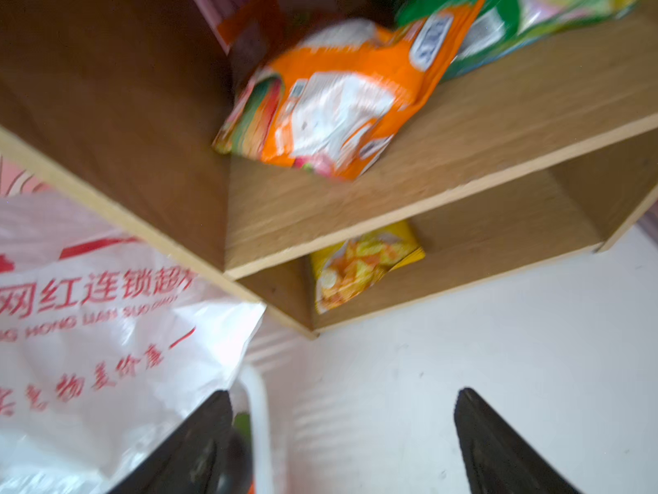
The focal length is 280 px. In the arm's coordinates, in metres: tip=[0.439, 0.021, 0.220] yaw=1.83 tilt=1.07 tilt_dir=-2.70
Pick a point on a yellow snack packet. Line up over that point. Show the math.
Yellow snack packet: at (365, 270)
Where the gripper would land: (408, 423)
Gap right in the image ≈ -0.023 m
Gap up in the image ≈ 0.130 m
Image right, in the arm's axes = (cos(yaw), sin(yaw)) = (cos(1.83), sin(1.83)) = (-0.256, 0.967)
Image up, in the arm's axes = (-sin(yaw), cos(yaw)) = (-0.967, -0.256)
Move = gap right × image right + gap up × image up = -0.023 × (-0.256, 0.967) + 0.130 × (-0.967, -0.256) = (-0.120, -0.056) m
Target = tip + move = (0.439, 0.021) + (-0.120, -0.056) = (0.319, -0.035) m
Distance to move = √((-0.120)² + (-0.056)²) = 0.132 m
Lined up before moving (within 0.02 m)? 0.132 ≥ 0.02, so no
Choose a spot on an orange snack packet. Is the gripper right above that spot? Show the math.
Orange snack packet: at (330, 108)
Where the gripper would land: (408, 423)
Gap right in the image ≈ -0.003 m
Gap up in the image ≈ 0.147 m
Image right, in the arm's axes = (cos(yaw), sin(yaw)) = (cos(1.83), sin(1.83)) = (-0.256, 0.967)
Image up, in the arm's axes = (-sin(yaw), cos(yaw)) = (-0.967, -0.256)
Move = gap right × image right + gap up × image up = -0.003 × (-0.256, 0.967) + 0.147 × (-0.967, -0.256) = (-0.141, -0.041) m
Target = tip + move = (0.439, 0.021) + (-0.141, -0.041) = (0.298, -0.020) m
Distance to move = √((-0.141)² + (-0.041)²) = 0.147 m
Lined up (within 0.02 m)? 0.147 ≥ 0.02, so no
